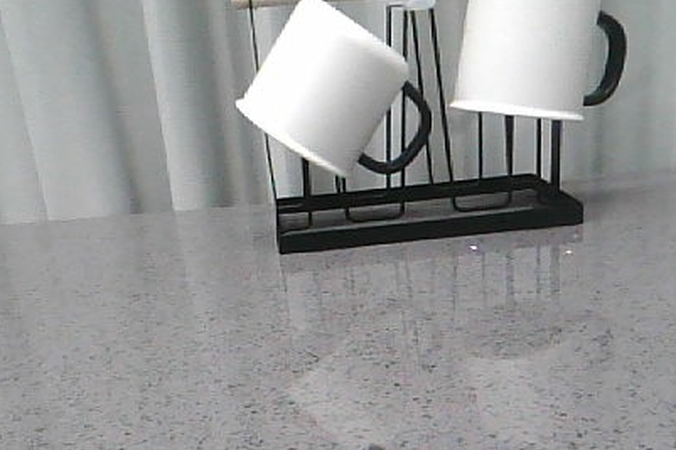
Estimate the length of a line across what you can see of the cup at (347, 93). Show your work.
True size ≈ 8.7 cm
Edges: (305, 157), (382, 42)
Size in the image = sqrt((382 - 305)^2 + (157 - 42)^2) = 138 px
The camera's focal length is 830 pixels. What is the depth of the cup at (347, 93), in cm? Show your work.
Distance from the camera = focal length * true size / size in the image = 830 * 8.7 / 138 = 52.3 cm
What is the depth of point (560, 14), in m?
0.529
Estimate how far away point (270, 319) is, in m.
0.478
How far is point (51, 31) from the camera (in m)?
0.701
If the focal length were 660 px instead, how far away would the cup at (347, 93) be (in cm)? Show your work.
Distance from the camera = focal length * true size / size in the image = 660 * 8.7 / 138 = 41.6 cm
